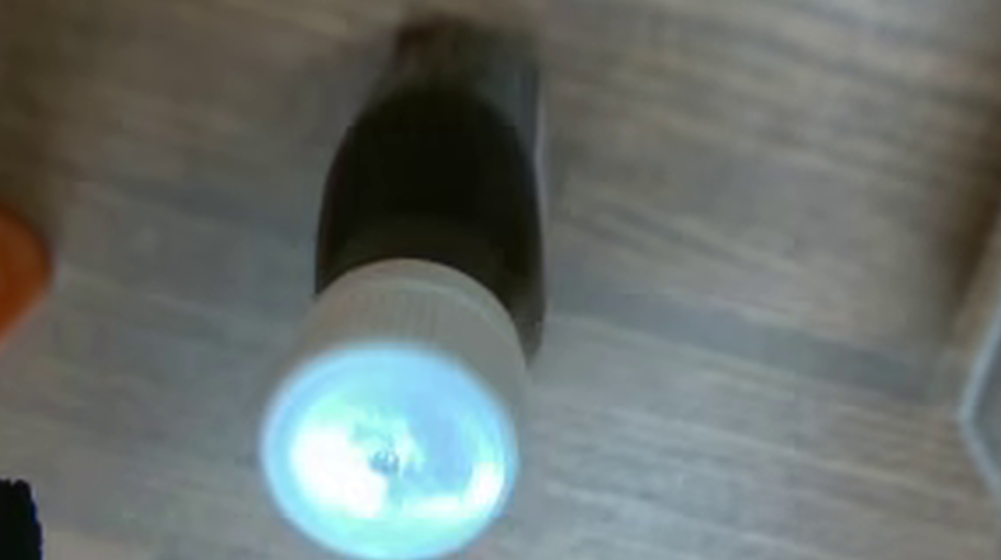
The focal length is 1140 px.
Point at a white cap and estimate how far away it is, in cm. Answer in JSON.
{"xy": [386, 432], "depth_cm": 12.2}
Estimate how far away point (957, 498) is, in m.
0.254
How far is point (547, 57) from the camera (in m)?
0.223
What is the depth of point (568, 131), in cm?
22.8
